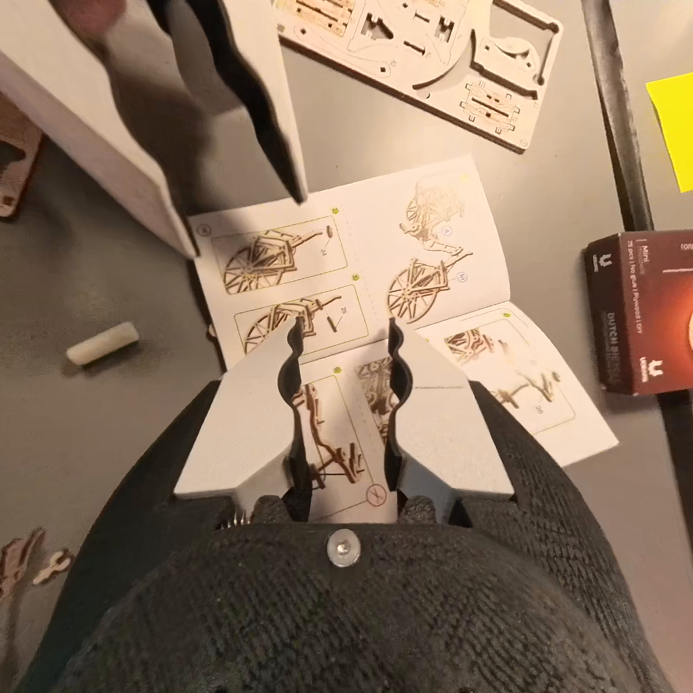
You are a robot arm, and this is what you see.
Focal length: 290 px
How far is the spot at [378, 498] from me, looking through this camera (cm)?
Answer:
15.7cm
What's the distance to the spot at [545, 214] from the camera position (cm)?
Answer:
18.1cm
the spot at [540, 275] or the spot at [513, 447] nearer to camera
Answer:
The spot at [513, 447]
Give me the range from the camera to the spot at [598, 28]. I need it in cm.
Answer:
19.4cm
